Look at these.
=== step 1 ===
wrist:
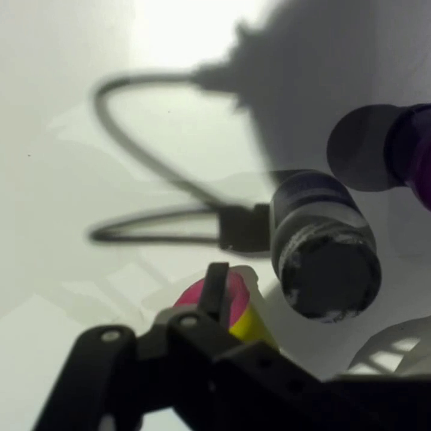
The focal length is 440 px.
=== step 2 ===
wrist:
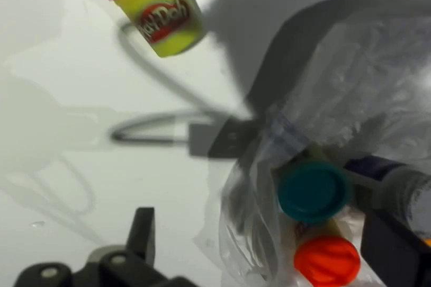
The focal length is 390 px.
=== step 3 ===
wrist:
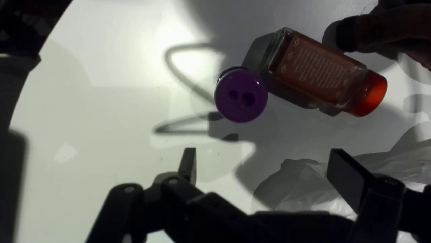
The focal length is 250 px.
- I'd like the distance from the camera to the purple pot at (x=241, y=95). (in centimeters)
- 20.5 cm.
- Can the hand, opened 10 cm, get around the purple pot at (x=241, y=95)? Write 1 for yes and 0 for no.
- 1
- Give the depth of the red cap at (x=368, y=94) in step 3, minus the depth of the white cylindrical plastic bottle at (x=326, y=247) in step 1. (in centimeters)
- 5.1 cm.
